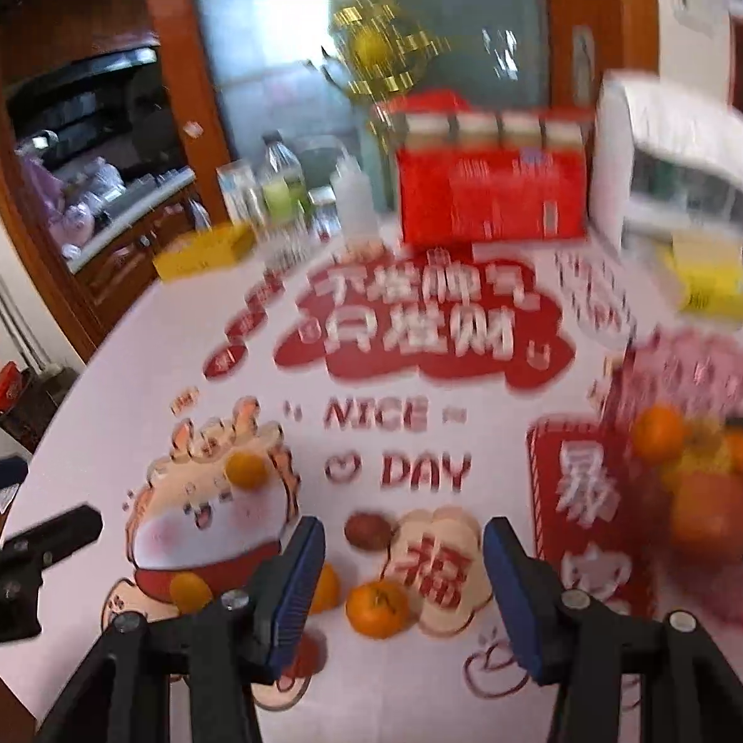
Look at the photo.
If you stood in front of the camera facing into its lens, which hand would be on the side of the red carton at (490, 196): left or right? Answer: Left
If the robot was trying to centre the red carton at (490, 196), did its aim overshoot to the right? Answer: No
